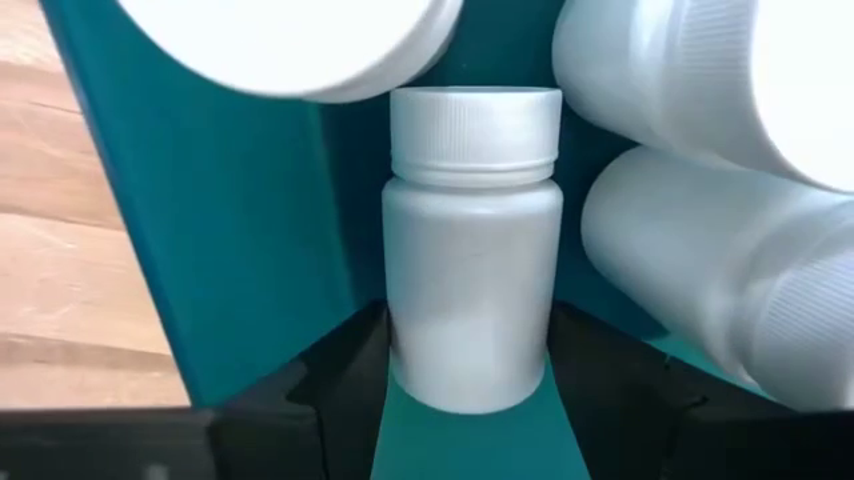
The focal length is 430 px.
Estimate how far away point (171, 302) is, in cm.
13.4
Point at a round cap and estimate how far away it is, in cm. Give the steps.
Position in the image: (475, 134)
Edge pixels: (391, 136), (558, 136)
Apparent size = 558 - 391 = 167 px
Physical size ≈ 3.1 cm
Distance = focal length · physical size / apparent size = 430 · 3.1 / 167 = 8.0 cm
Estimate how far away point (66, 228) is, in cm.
12.8
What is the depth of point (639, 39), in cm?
6.6
